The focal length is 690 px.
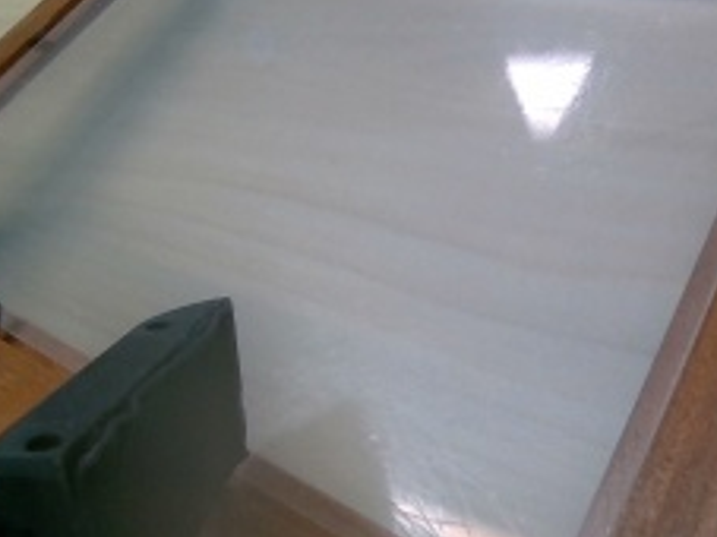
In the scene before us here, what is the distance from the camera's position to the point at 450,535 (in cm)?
11.4

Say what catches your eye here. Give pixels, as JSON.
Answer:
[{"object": "clear lid", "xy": [437, 229]}]

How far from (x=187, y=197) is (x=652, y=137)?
0.438 feet

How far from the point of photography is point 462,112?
0.18m

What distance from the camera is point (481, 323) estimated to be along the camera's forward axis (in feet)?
0.48

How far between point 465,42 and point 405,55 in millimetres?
19

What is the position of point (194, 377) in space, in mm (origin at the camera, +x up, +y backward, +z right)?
(-13, -84, -19)

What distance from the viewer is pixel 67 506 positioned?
6.5cm

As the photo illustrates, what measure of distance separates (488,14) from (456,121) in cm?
3.9

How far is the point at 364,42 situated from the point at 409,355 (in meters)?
0.11

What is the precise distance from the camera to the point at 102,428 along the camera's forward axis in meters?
0.07

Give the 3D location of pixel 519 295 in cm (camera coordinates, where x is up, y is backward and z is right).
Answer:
(-0.6, -14.5, 3.5)

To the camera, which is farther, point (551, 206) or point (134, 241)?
point (134, 241)

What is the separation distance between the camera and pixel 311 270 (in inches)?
6.98

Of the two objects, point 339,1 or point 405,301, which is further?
point 339,1

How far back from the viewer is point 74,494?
0.214 ft

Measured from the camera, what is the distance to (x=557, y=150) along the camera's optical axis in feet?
0.52

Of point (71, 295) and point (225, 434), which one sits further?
point (71, 295)
